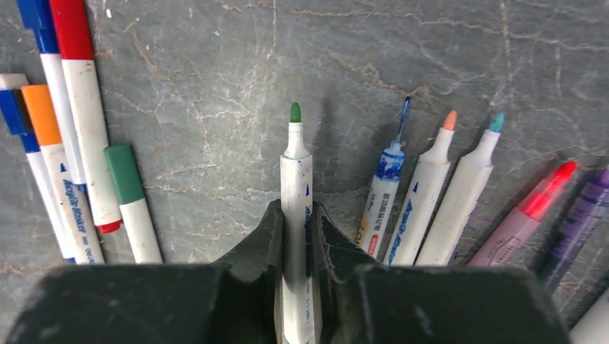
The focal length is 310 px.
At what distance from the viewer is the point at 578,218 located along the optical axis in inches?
4.87

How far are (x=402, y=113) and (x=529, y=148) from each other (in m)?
0.053

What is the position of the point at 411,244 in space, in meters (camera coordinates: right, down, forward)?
(0.048, 0.032, 0.137)

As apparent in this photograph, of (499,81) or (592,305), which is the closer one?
(499,81)

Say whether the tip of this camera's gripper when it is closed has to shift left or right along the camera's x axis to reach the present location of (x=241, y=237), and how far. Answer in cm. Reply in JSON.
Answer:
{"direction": "left", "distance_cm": 3.1}

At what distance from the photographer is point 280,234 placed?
105 mm

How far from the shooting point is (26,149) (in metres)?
0.166

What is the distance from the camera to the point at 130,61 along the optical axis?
14.8 centimetres

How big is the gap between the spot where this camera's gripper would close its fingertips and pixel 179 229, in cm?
7.3

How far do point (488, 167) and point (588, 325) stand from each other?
0.088 m

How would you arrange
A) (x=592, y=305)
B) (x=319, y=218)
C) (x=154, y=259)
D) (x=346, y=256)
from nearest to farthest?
1. (x=346, y=256)
2. (x=319, y=218)
3. (x=592, y=305)
4. (x=154, y=259)

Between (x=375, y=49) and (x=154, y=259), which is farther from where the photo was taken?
(x=154, y=259)

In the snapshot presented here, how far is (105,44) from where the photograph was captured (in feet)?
0.486

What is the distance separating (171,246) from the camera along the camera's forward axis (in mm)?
179

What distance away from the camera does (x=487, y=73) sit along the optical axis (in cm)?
12.0

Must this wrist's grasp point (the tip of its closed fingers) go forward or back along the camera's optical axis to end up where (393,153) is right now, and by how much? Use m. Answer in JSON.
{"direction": "back", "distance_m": 0.021}

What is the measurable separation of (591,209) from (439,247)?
5.8cm

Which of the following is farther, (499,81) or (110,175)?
(110,175)

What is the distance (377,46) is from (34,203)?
21.9 cm

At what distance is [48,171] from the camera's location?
0.168 m

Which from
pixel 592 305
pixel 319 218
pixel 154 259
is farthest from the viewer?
pixel 154 259

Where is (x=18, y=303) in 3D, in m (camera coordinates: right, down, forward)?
(-0.207, 0.095, 0.225)

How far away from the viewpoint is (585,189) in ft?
0.403

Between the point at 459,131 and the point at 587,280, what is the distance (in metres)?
0.090

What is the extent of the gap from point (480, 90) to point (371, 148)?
0.158ft

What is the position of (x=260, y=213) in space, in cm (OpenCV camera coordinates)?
(-2.2, 2.1, 16.0)

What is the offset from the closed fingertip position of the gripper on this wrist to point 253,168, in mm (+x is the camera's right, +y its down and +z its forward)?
(-22, -19, 3)
